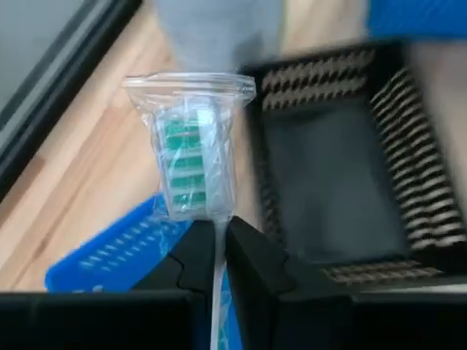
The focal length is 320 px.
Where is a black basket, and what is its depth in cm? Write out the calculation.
Position in the image: (362, 214)
Edges: (331, 51), (380, 285)
Apparent span = √((380 − 331)² + (285 − 51)²) = 239 px
True span ≈ 15.1 cm
Depth = focal length × true span ÷ apparent span = 320 × 15.1 ÷ 239 = 20.2 cm
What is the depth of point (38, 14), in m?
1.542
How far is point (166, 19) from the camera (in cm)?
22.5
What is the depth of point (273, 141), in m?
0.251
